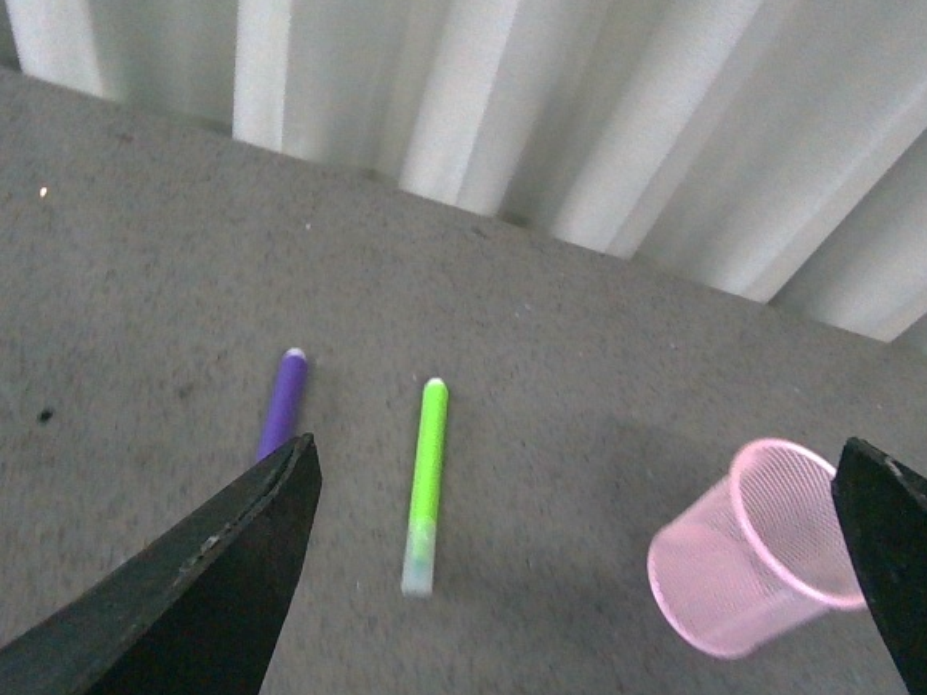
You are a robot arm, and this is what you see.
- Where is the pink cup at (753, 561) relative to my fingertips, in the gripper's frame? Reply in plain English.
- In the end effector's frame, the offset from the fingertips to the pink cup at (753, 561) is 106 mm to the right, 177 mm down and 129 mm forward.
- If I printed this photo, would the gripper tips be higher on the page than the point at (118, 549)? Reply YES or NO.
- YES.
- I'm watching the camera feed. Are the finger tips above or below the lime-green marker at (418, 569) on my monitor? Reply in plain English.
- In the shot, the finger tips are above the lime-green marker at (418, 569).
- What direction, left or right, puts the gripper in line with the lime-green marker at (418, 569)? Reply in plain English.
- In the photo, the lime-green marker at (418, 569) is found to the left of the gripper.
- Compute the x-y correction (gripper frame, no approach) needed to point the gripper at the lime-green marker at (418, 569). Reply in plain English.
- The in-plane displacement from the gripper axis to the lime-green marker at (418, 569) amounts to 57 mm to the left and 200 mm down.
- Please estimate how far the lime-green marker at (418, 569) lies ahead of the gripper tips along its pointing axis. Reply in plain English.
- Measured along the approach axis, the fingertips are short of the lime-green marker at (418, 569) by 144 mm.
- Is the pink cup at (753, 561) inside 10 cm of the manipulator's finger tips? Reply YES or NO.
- NO
